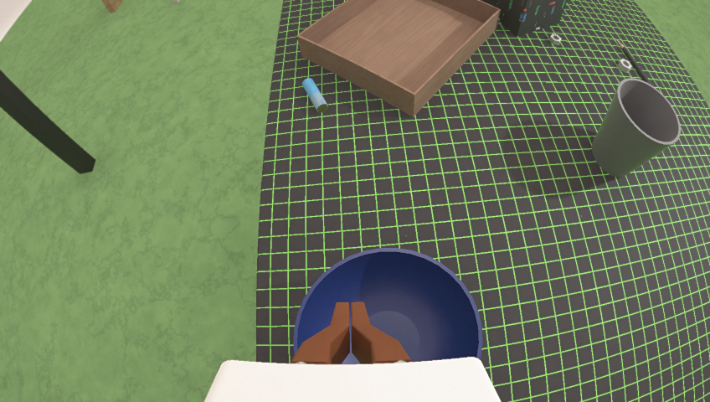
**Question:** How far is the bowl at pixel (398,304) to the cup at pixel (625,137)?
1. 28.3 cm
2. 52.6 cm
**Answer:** 1

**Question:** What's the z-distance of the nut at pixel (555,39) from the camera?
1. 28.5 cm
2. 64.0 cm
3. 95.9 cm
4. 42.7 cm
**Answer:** 4

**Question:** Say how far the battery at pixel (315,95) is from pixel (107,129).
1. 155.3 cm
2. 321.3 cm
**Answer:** 1

